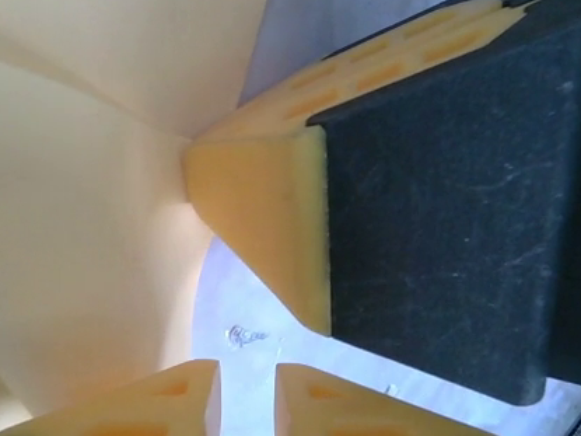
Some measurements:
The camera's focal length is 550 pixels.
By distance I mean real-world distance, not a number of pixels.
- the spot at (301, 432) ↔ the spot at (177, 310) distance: 2.1 in.
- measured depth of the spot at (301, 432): 2.7 in.
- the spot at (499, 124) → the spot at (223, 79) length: 2.4 in.
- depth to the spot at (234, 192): 3.5 in.
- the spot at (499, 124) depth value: 2.6 in.
